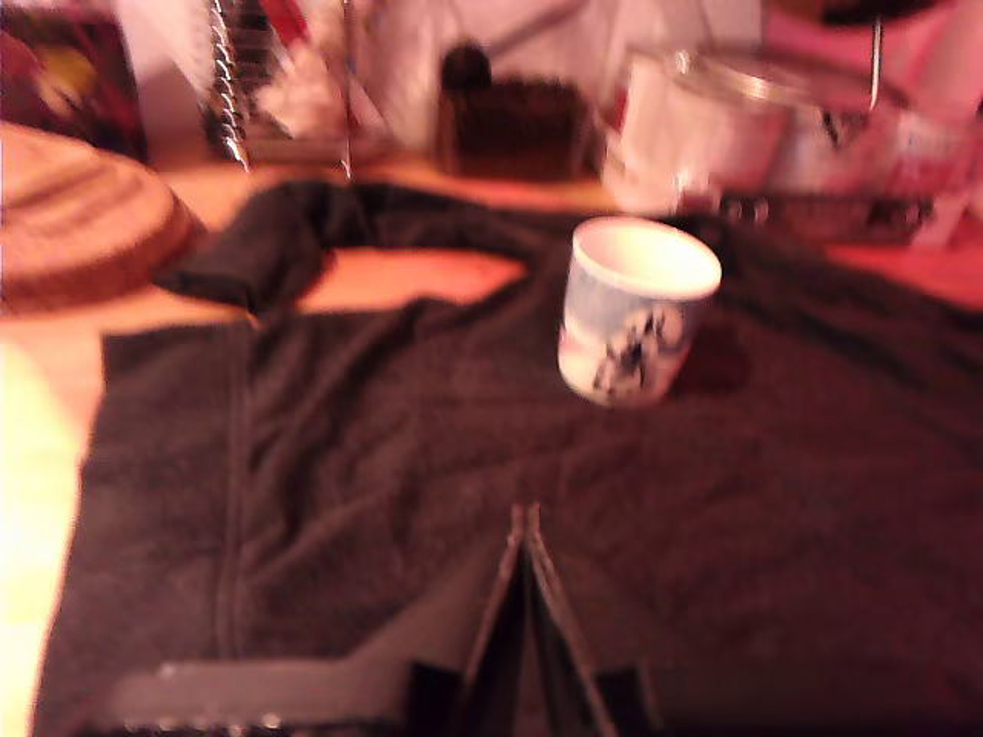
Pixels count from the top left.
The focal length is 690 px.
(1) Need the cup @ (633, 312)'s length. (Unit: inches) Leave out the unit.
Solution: 4.4
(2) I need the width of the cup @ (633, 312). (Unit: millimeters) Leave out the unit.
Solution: 73
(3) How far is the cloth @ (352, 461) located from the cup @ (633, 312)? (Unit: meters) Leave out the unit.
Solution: 0.163
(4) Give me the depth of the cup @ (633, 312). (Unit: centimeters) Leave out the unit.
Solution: 36.4
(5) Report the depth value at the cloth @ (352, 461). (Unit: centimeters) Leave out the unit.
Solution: 33.3
